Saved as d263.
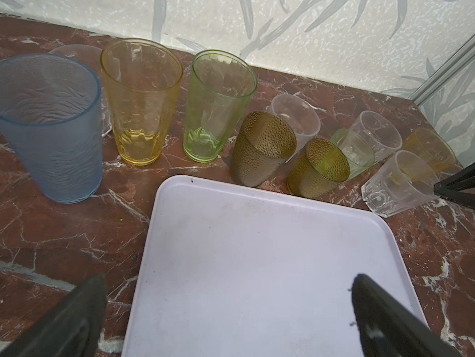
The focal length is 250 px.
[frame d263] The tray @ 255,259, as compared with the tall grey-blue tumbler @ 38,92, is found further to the right in the image.
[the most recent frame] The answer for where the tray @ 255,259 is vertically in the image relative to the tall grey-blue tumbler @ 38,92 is down.
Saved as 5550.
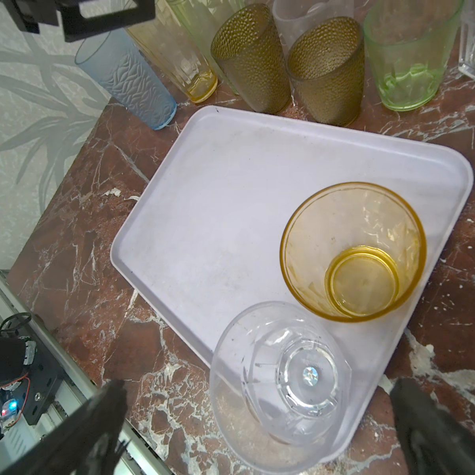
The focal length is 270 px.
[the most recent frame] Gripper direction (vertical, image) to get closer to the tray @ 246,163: up.
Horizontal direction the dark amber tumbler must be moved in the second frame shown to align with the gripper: left.
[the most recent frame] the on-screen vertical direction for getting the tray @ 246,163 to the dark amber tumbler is up
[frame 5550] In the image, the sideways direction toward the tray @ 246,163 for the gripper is left.
